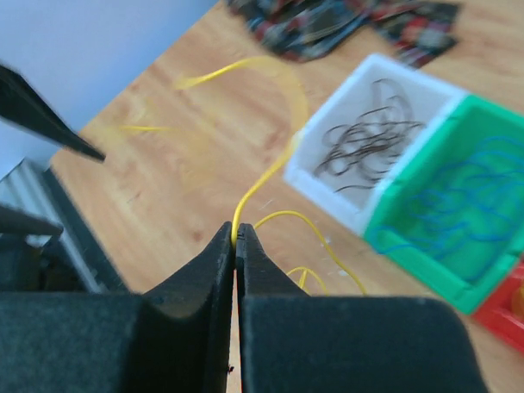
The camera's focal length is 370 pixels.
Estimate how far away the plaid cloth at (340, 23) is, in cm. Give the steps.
Physical size ≈ 30.5 cm
Endpoints: (247, 23), (452, 23)
Apparent size = 452 - 247 = 205 px
Distance = focal length · physical size / apparent size = 370 · 30.5 / 205 = 55.0 cm
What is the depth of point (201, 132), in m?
0.582
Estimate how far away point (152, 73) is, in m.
0.684
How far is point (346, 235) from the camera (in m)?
0.437
